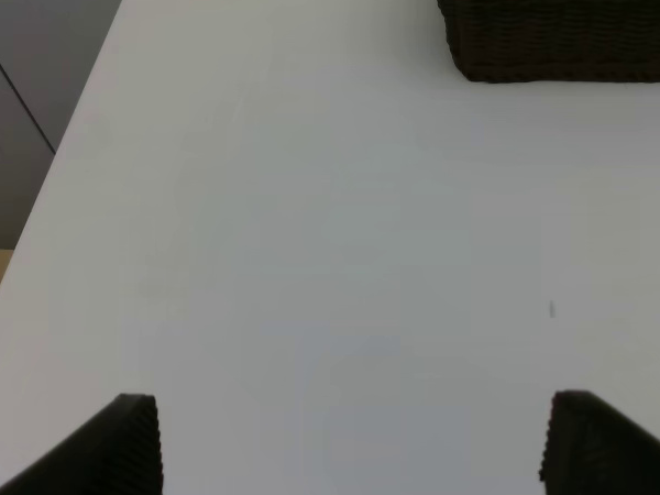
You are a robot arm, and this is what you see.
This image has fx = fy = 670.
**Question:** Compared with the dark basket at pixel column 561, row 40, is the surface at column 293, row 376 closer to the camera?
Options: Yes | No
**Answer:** Yes

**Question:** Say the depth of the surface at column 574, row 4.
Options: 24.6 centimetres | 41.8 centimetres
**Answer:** 41.8 centimetres

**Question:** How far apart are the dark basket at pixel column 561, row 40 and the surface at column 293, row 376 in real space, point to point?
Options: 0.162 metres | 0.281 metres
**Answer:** 0.281 metres

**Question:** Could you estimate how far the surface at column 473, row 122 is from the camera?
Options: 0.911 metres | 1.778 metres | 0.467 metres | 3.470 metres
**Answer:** 0.467 metres

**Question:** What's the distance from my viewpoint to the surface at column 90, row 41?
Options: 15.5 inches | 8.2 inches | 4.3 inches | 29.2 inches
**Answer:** 29.2 inches

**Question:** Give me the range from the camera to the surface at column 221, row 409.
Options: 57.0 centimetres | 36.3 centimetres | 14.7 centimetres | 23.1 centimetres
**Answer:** 36.3 centimetres

